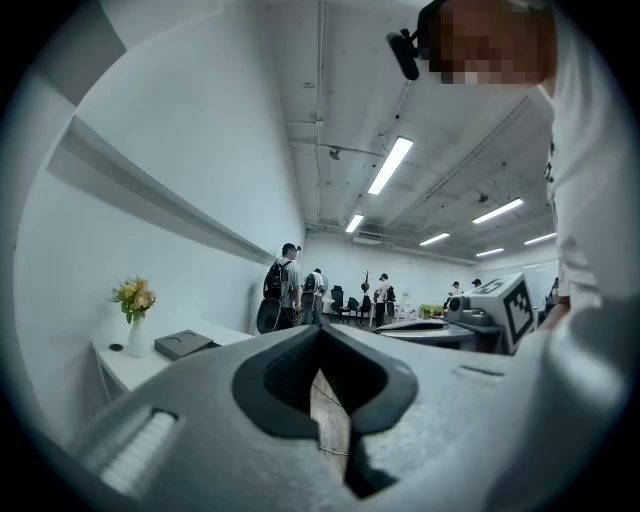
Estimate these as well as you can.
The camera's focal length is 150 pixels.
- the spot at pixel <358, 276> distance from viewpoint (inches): 197
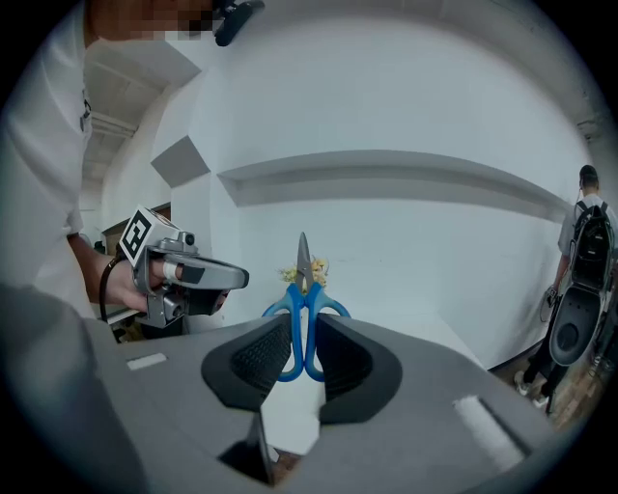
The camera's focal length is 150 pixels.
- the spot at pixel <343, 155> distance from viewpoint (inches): 20
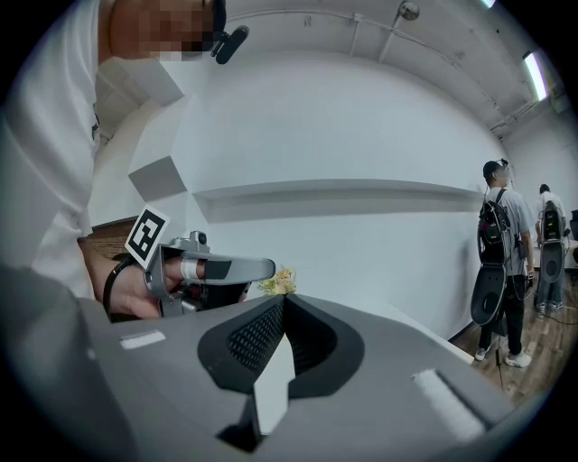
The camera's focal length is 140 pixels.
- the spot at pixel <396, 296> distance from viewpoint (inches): 27
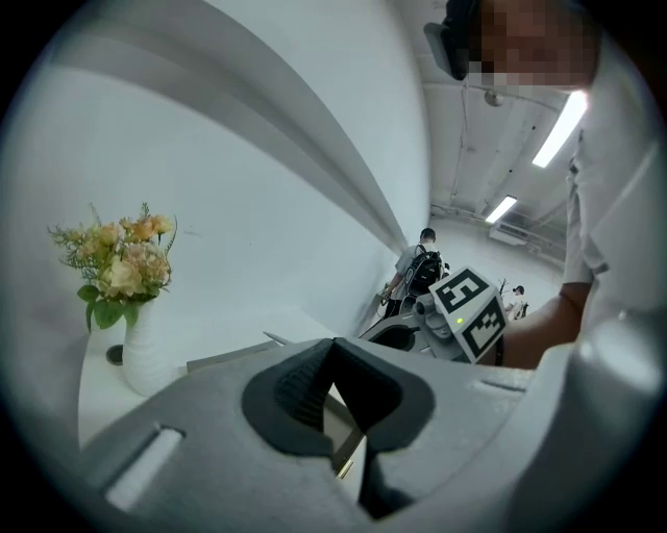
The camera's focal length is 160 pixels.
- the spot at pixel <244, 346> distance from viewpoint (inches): 16
